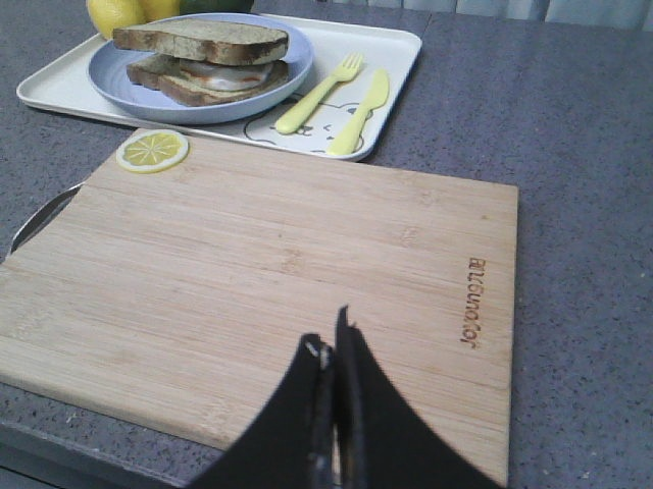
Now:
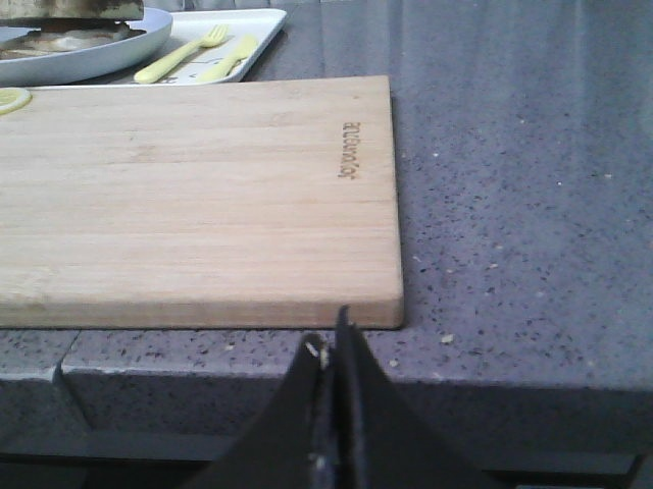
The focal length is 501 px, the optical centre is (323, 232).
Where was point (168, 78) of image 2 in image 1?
[305, 128]
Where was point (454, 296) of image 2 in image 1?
out of view
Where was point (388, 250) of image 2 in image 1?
[498, 456]
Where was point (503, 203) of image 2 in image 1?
[606, 393]
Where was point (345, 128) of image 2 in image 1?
[470, 267]
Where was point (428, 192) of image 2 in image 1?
[538, 359]
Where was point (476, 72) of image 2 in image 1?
[608, 180]
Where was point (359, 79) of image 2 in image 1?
[489, 188]
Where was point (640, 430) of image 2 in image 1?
out of view
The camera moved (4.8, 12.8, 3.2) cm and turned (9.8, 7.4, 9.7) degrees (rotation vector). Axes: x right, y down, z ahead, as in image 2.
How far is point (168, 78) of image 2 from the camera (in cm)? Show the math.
Same point in image 1: (305, 128)
Lens distortion: small
With the camera's turn undone = (305, 128) rotated by (-9.8, -7.4, -9.7) degrees = (231, 224)
Parallax in y = 224 − 78 = 146 px
Pixels from centre = 224 − 232 = -8 px
Depth = (focal length × move down − pixels from centre × move ahead) / parallax = (501 × 12.8 − (-8) × 3.2) / 146 = (6412.8 − (-25.6)) / 146 = 6438.4 / 146 = 44.1 cm
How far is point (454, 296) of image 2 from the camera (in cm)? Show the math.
Same point in image 1: out of view, so can't triangulate
Depth by eye ≈ 20.0 cm
